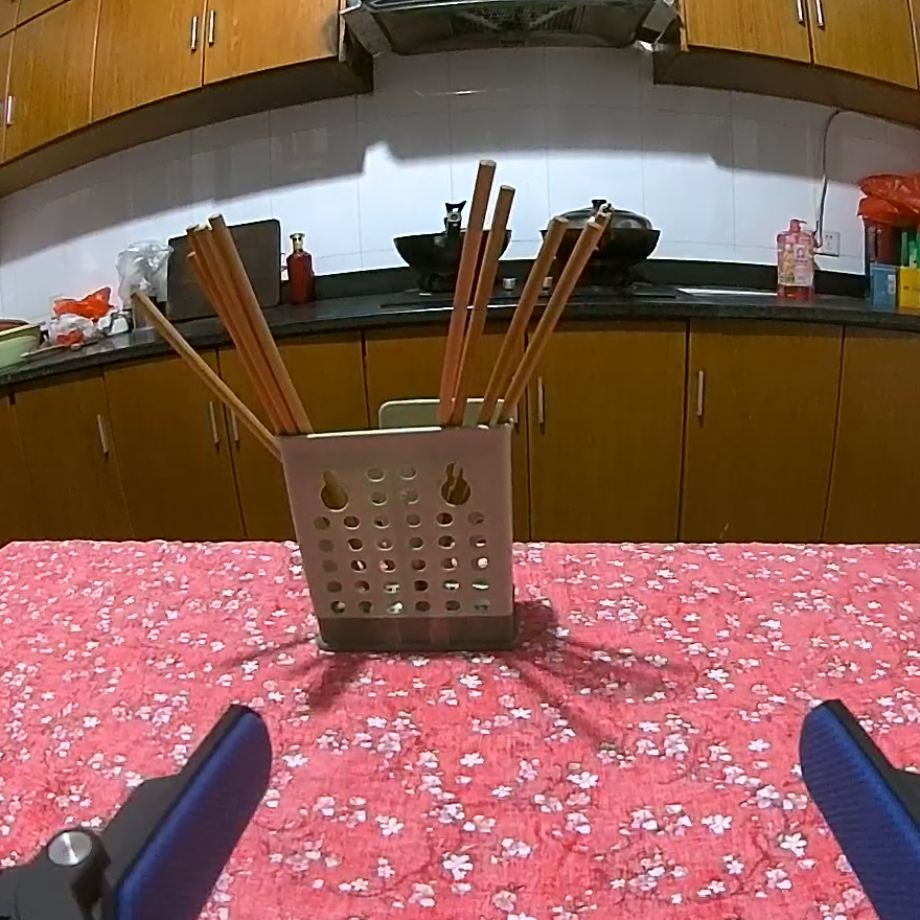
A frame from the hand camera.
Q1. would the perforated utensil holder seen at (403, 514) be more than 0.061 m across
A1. yes

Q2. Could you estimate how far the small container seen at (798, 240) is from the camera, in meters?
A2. ~1.752 m

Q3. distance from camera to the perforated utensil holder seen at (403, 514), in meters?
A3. ~0.356 m

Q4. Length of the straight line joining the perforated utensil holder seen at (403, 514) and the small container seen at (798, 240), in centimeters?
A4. ~189.1 cm

